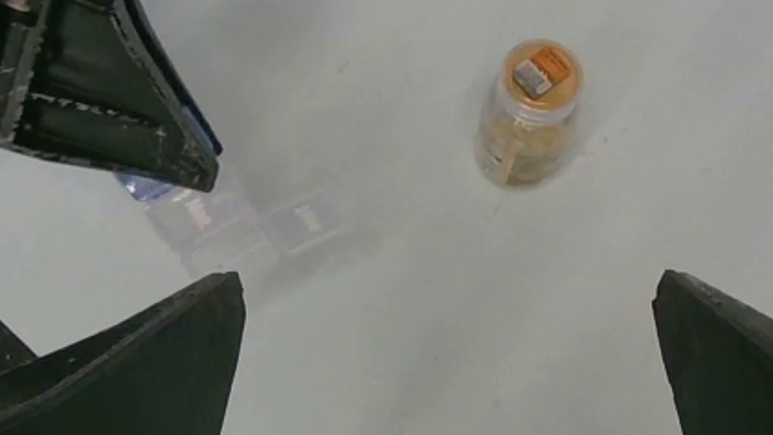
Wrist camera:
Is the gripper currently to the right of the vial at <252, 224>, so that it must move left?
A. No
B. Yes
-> B
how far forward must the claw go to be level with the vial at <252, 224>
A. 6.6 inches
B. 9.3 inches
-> A
